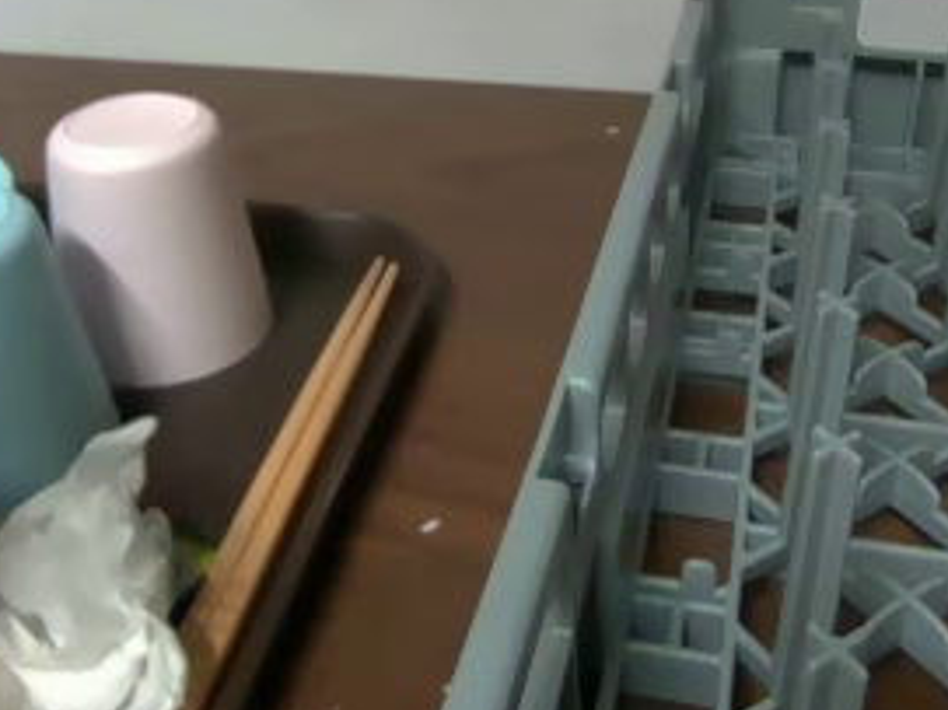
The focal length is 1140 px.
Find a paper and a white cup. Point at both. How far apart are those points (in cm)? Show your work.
Paper: pixel (68, 571), depth ≈ 27.5 cm
White cup: pixel (148, 201), depth ≈ 35.7 cm
Gap across the image ≈ 9.3 cm
Depth gap = 35.7 - 27.5 = 8.2 cm
Total distance = √(gap across the image² + depth gap²) = √(9.3² + 8.2²) = 12.4 cm
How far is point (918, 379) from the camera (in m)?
0.367
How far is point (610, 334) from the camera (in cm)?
23.1
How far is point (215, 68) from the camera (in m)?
0.650
